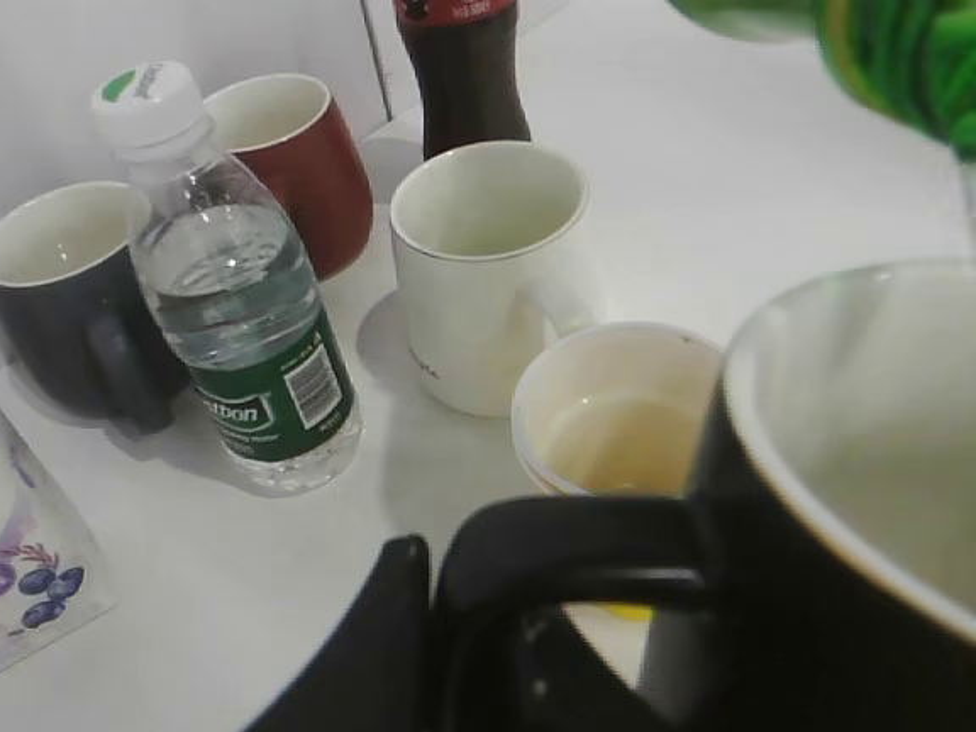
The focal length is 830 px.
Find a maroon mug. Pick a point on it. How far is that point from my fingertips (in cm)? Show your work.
Where the fingertips would meet: at (452, 624), depth ≈ 12.0 cm
Maroon mug: at (299, 161), depth ≈ 40.9 cm
Forward = object depth − fingertip depth = 40.9 − 12.0 = 28.9 cm
Right of the fingertips ≈ -6.9 cm
Down from the fingertips ≈ -14.2 cm
Distance = √(forward² + right² + down²) = √(28.9² + (-6.9)² + (-14.2)²) = 32.9 cm
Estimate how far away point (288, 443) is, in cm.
32.5
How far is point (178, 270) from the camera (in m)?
0.274
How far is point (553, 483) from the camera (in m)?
0.231
